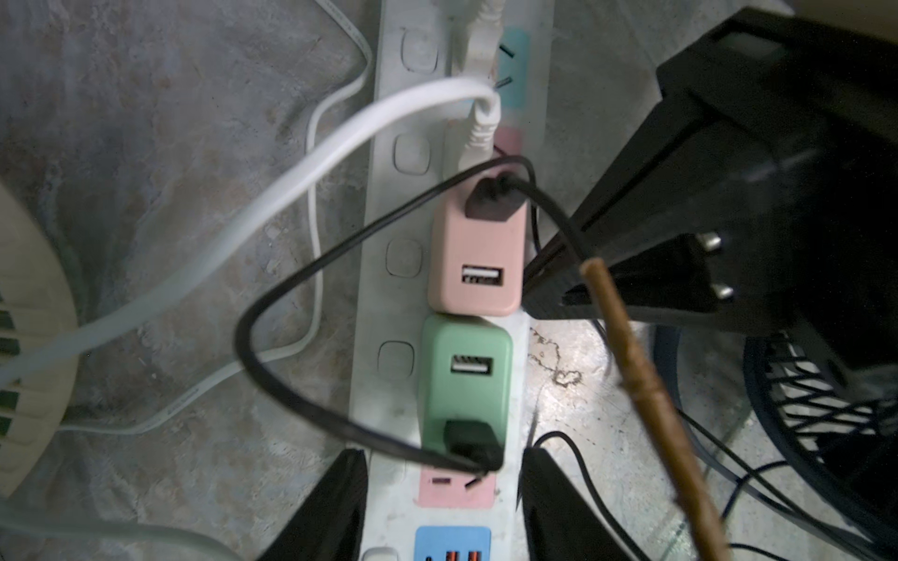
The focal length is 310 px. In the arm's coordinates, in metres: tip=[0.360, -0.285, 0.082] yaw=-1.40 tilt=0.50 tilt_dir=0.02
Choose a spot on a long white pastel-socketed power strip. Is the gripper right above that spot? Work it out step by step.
Long white pastel-socketed power strip: pixel (376, 291)
Where the gripper would land: (444, 461)
Gap right in the picture ≈ -0.026 m
Gap up in the picture ≈ 0.048 m
Picture right, in the arm's axes = (cos(yaw), sin(yaw)) = (cos(-1.40), sin(-1.40)) = (0.170, -0.985)
Picture up, in the arm's axes = (-sin(yaw), cos(yaw)) = (0.985, 0.170)
Move = gap right × picture right + gap up × picture up = -0.026 × (0.170, -0.985) + 0.048 × (0.985, 0.170) = (0.043, 0.034) m
New position = tip + move = (0.360, -0.285) + (0.043, 0.034) = (0.403, -0.251) m
Length of the move = √(0.043² + 0.034²) = 0.055 m
Lined up (within 0.02 m)? 0.055 ≥ 0.02, so no
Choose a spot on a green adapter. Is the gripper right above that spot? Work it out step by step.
Green adapter: pixel (467, 374)
Where the gripper would land: (444, 461)
Gap right in the picture ≈ 0.006 m
Gap up in the picture ≈ 0.024 m
Picture right, in the arm's axes = (cos(yaw), sin(yaw)) = (cos(-1.40), sin(-1.40)) = (0.170, -0.985)
Picture up, in the arm's axes = (-sin(yaw), cos(yaw)) = (0.985, 0.170)
Move = gap right × picture right + gap up × picture up = 0.006 × (0.170, -0.985) + 0.024 × (0.985, 0.170) = (0.025, -0.002) m
New position = tip + move = (0.360, -0.285) + (0.025, -0.002) = (0.385, -0.287) m
Length of the move = √(0.025² + (-0.002)²) = 0.025 m
Lined up (within 0.02 m)? 0.025 ≥ 0.02, so no
